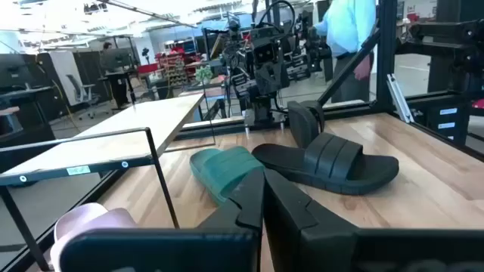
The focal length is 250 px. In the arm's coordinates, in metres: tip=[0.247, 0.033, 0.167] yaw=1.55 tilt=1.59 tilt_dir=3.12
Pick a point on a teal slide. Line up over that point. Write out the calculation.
Teal slide: at (221, 167)
Where the gripper would land: below the image
Gap right in the image ≈ -0.071 m
Gap up in the image ≈ 0.287 m
Image right, in the arm's axes = (cos(yaw), sin(yaw)) = (cos(1.55), sin(1.55)) = (0.021, 1.000)
Image up, in the arm's axes = (-sin(yaw), cos(yaw)) = (-1.000, 0.021)
Move = gap right · image right + gap up · image up = -0.071 · (0.021, 1.000) + 0.287 · (-1.000, 0.021) = (-0.288, -0.065) m
New position = tip + move = (0.247, 0.033) + (-0.288, -0.065) = (-0.041, -0.032) m
Distance to move = √((-0.288)² + (-0.065)²) = 0.295 m
Lined up already (within 0.02 m)? 0.295 ≥ 0.02, so no
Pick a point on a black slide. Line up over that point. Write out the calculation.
Black slide: at (330, 166)
Where the gripper would land: below the image
Gap right in the image ≈ 0.109 m
Gap up in the image ≈ 0.269 m
Image right, in the arm's axes = (cos(yaw), sin(yaw)) = (cos(1.55), sin(1.55)) = (0.021, 1.000)
Image up, in the arm's axes = (-sin(yaw), cos(yaw)) = (-1.000, 0.021)
Move = gap right · image right + gap up · image up = 0.109 · (0.021, 1.000) + 0.269 · (-1.000, 0.021) = (-0.267, 0.115) m
New position = tip + move = (0.247, 0.033) + (-0.267, 0.115) = (-0.020, 0.148) m
Distance to move = √((-0.267)² + 0.115²) = 0.291 m
Lined up already (within 0.02 m)? 0.291 ≥ 0.02, so no
